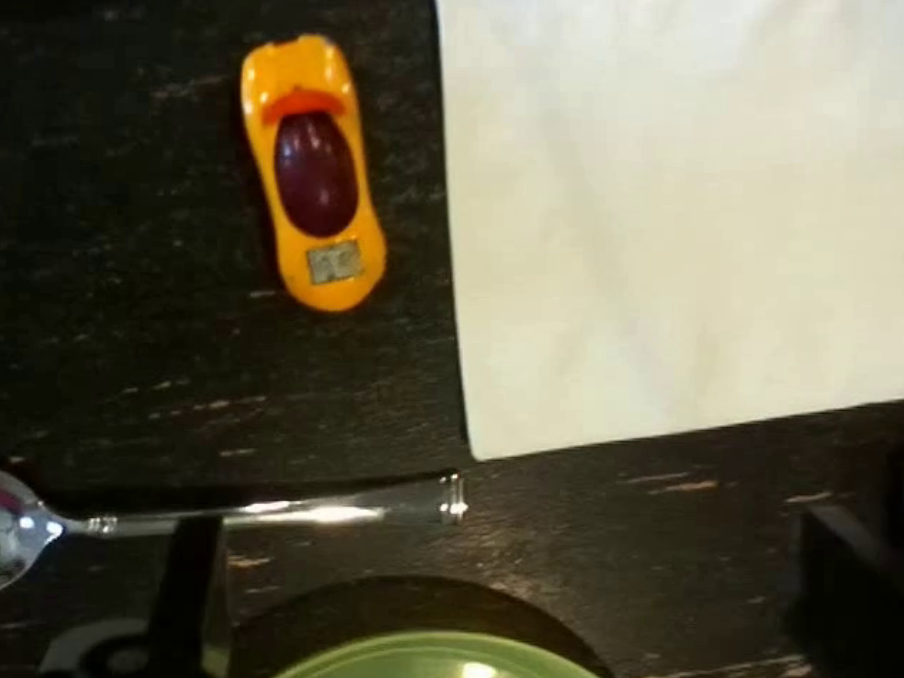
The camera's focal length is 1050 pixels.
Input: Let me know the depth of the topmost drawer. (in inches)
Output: I don't see any topmost drawer in this image.
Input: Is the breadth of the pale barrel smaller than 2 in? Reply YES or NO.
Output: I'd need a view that shows the pale barrel, and this one doesn't.
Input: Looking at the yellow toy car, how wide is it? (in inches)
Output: approximately 1 in
